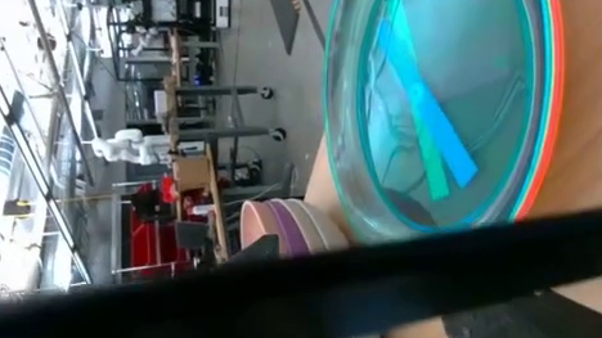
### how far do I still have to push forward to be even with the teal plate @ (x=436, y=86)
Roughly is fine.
8 cm

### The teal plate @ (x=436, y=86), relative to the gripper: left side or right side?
Right

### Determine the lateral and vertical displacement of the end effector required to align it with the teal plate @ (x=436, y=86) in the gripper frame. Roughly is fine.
4 cm to the right / 3 cm up

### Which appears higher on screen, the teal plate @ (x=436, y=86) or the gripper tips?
The teal plate @ (x=436, y=86)

